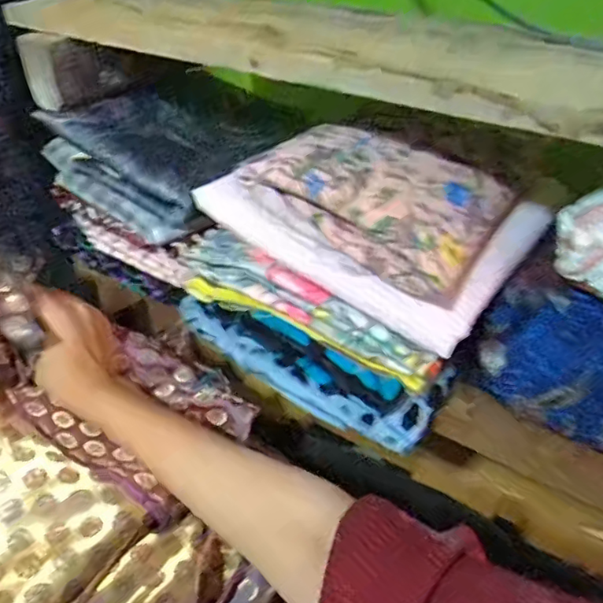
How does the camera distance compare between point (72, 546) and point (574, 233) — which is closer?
point (574, 233)

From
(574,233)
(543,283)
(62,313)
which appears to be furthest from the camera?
(62,313)

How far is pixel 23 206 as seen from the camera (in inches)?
22.71

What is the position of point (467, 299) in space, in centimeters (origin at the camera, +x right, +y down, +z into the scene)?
(10.1, -0.1, 35.5)

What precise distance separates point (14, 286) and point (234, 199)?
0.173 meters

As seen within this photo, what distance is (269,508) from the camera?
0.367 meters

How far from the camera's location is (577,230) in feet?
1.076

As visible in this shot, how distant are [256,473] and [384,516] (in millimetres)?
95

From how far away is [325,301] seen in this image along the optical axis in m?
0.379

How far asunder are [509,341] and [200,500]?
0.232m

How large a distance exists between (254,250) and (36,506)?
0.748 ft

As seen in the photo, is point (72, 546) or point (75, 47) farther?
point (75, 47)

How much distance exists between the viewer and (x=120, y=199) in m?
0.469

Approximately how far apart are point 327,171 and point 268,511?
0.714ft

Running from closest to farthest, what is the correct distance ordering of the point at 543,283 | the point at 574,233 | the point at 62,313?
the point at 574,233 < the point at 543,283 < the point at 62,313

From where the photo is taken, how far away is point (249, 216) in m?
0.397

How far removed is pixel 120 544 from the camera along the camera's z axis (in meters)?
0.400

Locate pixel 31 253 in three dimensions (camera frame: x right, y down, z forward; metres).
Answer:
(-0.275, -0.049, 0.591)

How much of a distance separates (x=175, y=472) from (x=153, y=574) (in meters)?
0.073

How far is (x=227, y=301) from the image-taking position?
16.49 inches

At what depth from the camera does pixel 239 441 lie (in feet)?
1.637

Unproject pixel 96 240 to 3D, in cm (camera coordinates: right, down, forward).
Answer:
(-18.6, -5.5, 52.5)

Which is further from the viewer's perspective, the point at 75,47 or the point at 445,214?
the point at 75,47
